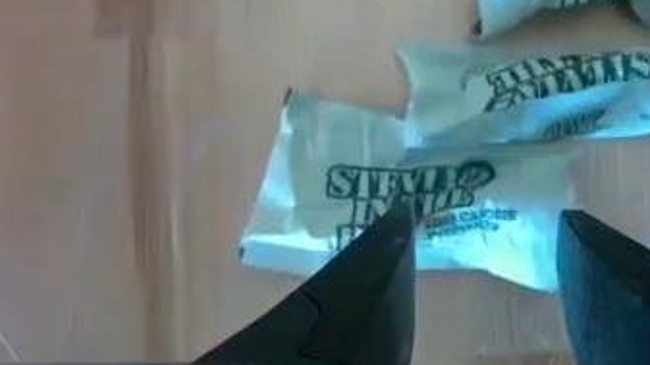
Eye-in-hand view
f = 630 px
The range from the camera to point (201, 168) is twelve centimetres.
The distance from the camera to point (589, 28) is twelve centimetres.
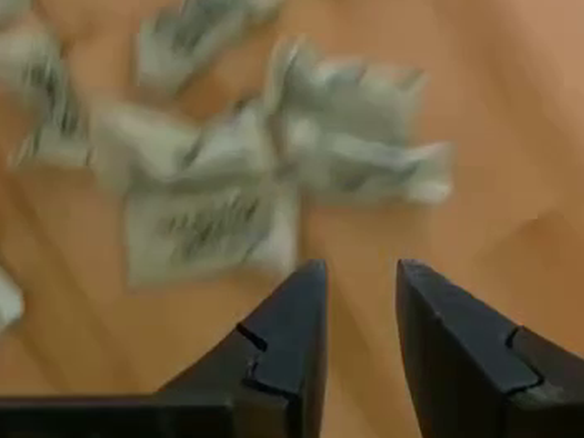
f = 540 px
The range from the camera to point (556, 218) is eighteen centimetres.
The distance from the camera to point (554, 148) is eighteen centimetres.
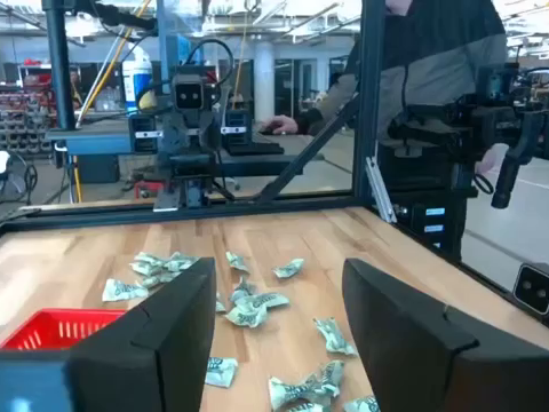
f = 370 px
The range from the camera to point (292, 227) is fifty-four centimetres.
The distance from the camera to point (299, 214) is fifty-nine centimetres.
